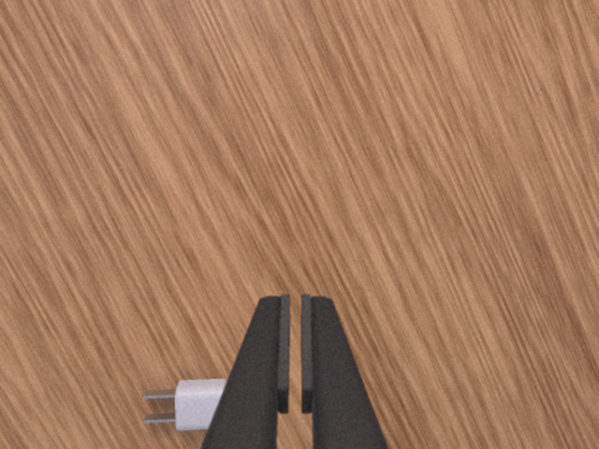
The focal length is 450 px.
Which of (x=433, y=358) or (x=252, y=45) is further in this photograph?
(x=433, y=358)

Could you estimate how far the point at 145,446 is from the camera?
236 mm

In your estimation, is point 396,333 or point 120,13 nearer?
point 120,13

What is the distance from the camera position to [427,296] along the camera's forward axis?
24.5 cm

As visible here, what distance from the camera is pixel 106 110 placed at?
0.219 meters

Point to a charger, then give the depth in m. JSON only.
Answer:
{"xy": [189, 403], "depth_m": 0.220}

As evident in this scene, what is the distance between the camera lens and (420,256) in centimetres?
24.3

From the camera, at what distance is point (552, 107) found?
0.796 feet

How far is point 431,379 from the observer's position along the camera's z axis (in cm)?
25.0

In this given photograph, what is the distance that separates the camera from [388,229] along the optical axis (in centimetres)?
23.9

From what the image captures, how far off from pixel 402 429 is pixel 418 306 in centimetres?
7.1

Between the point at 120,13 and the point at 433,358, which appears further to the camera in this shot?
the point at 433,358

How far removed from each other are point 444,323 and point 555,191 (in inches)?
3.75

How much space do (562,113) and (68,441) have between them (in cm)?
31.4

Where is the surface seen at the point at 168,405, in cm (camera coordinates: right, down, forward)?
(-6.9, 9.5, 23.6)

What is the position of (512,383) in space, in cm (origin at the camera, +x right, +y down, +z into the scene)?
(12.1, 9.1, 25.5)

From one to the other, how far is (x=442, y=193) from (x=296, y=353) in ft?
0.382

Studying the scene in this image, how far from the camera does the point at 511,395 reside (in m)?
0.256
